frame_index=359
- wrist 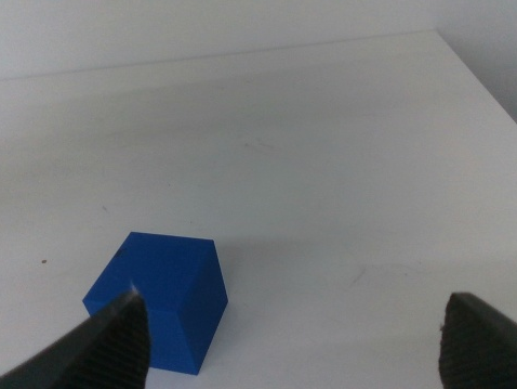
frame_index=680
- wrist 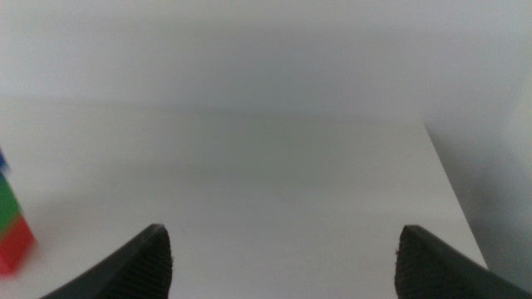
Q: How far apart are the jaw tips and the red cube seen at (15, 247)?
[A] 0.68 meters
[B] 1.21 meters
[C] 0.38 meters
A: C
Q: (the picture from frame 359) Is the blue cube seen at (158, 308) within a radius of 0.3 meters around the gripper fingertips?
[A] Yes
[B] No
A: A
